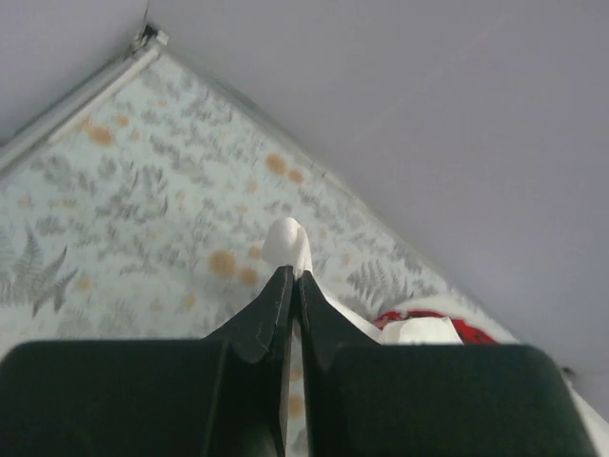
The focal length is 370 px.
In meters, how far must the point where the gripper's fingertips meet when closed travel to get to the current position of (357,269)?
0.490

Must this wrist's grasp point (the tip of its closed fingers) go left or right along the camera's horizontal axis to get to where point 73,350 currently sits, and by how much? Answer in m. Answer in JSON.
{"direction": "left", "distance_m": 0.018}

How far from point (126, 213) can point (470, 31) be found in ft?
1.562

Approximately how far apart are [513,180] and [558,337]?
46.1cm

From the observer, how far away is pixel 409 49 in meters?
0.493

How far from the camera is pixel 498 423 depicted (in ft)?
0.094

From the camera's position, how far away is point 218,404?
3.3cm

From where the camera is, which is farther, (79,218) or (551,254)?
(551,254)

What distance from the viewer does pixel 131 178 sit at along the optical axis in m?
0.470

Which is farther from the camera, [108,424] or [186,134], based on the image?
[186,134]

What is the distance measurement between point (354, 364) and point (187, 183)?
0.511 m

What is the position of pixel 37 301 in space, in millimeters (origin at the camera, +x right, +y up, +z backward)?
(-260, -69, -370)

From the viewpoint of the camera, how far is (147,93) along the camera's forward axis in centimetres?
52.9

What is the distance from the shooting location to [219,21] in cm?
55.0

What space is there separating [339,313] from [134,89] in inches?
21.05

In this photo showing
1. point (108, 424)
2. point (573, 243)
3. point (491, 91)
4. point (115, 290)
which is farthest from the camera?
point (573, 243)

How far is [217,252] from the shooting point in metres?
0.498

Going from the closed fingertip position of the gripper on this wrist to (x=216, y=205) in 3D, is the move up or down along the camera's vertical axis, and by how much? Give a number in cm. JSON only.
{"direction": "up", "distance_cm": 5.6}

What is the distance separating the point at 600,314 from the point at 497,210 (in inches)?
13.28

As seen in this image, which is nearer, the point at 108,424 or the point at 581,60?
the point at 108,424

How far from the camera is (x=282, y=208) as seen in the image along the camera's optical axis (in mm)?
586

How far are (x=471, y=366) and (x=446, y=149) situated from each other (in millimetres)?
609

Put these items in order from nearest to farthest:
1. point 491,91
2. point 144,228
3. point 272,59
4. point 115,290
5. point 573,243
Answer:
point 115,290, point 144,228, point 491,91, point 272,59, point 573,243

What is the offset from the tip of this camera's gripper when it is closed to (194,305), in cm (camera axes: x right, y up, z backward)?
(-12.4, -7.1, -30.7)

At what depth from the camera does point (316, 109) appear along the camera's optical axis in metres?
0.608

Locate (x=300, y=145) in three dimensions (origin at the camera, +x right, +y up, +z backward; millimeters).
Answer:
(6, 154, -664)

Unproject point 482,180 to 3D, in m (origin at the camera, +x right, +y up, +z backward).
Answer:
(0.300, 0.083, -0.599)
